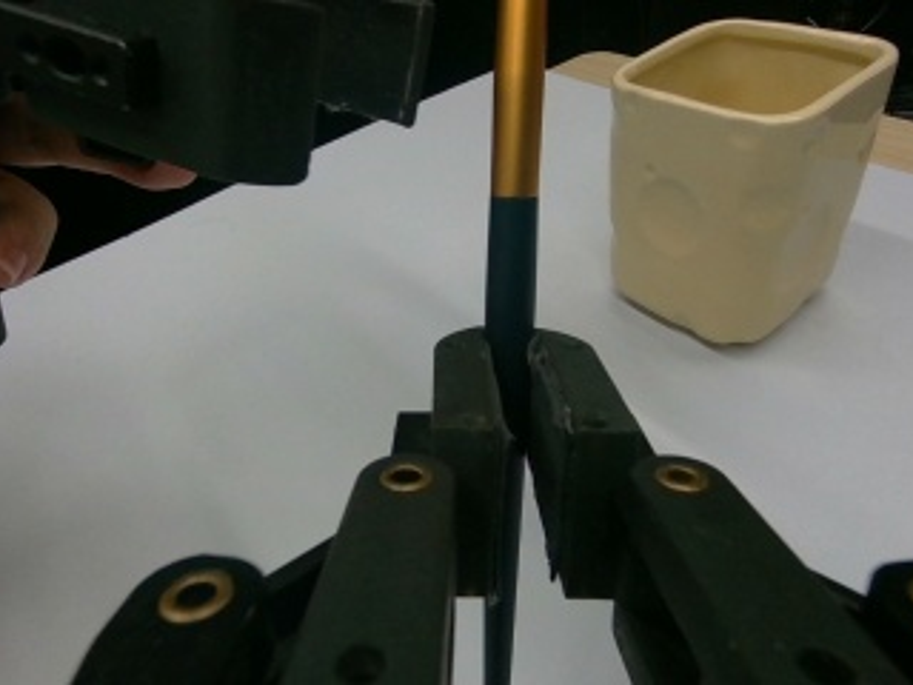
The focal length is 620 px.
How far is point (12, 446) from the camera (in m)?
0.30
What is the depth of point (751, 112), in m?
0.28
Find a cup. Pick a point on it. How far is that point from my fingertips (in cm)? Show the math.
Where the fingertips would meet: pixel (504, 378), depth ≈ 11.2 cm
Cup: pixel (723, 272), depth ≈ 24.1 cm
Forward = object depth − fingertip depth = 24.1 − 11.2 = 12.9 cm
Right of the fingertips ≈ 9.5 cm
Down from the fingertips ≈ -3.3 cm
Distance = √(forward² + right² + down²) = √(12.9² + 9.5² + (-3.3)²) = 16.4 cm
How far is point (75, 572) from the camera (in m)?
0.24
